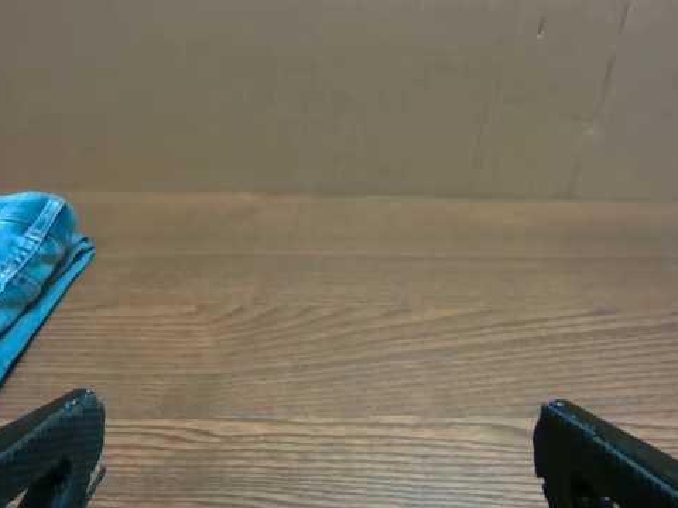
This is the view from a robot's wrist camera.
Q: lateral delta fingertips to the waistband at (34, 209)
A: 24.4 centimeters to the left
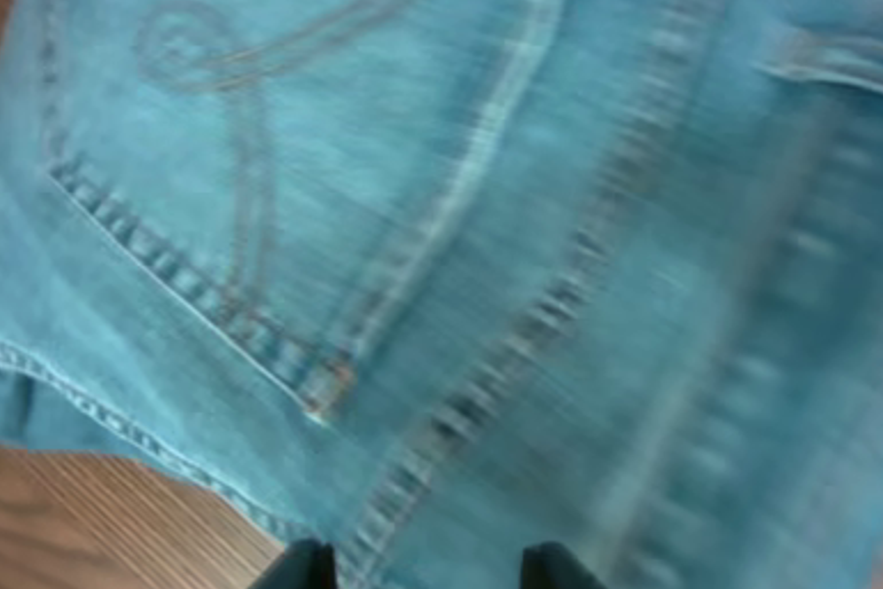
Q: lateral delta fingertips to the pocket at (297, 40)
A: 3.6 centimeters to the left
